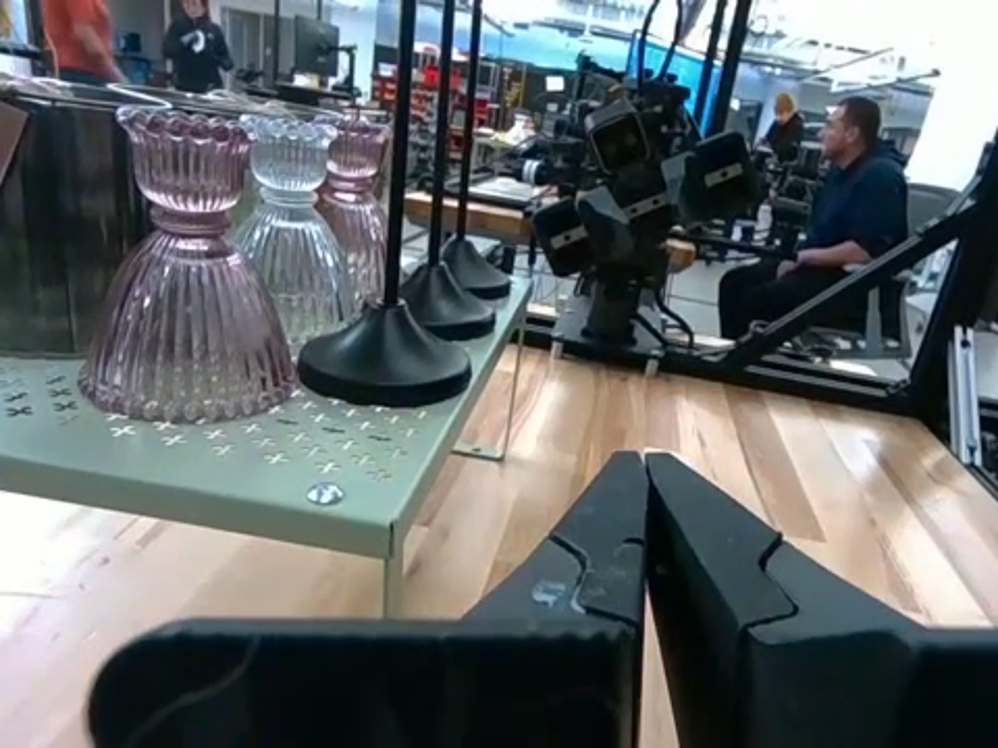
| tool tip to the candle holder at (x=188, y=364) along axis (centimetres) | 11.0 |
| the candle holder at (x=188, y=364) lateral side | left |
